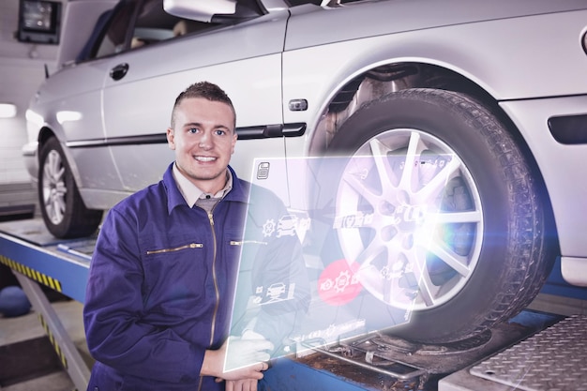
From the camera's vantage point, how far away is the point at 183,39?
2.21 meters

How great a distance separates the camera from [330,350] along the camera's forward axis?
1427 millimetres

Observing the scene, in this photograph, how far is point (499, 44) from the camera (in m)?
1.31

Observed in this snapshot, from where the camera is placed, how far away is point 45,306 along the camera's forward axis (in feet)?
10.1

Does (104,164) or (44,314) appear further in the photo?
(44,314)

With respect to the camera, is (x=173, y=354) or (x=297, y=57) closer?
(x=173, y=354)

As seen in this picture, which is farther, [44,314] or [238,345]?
[44,314]

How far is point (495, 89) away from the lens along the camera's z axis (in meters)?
1.33

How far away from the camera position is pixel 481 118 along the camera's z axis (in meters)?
1.33

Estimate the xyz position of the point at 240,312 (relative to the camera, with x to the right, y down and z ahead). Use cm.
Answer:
(-13, 29, 145)

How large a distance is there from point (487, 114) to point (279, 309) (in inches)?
26.2

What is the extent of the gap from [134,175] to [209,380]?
129 centimetres

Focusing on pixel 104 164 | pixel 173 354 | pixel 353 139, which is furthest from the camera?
pixel 104 164

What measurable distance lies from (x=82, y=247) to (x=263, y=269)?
4.72 ft

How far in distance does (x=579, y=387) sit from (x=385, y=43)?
914 mm

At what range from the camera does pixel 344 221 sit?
64.2 inches

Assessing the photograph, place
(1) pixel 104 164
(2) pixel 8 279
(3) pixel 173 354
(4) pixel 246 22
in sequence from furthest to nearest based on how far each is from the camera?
(2) pixel 8 279, (1) pixel 104 164, (4) pixel 246 22, (3) pixel 173 354

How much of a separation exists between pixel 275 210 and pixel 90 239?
5.21 ft

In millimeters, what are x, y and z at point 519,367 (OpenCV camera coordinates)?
(452, 342, 1177)

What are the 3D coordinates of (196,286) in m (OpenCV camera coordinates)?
(-0.22, 0.21, 1.33)

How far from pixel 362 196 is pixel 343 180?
0.23 feet

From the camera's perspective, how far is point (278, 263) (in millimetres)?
1474

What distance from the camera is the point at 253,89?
186 centimetres
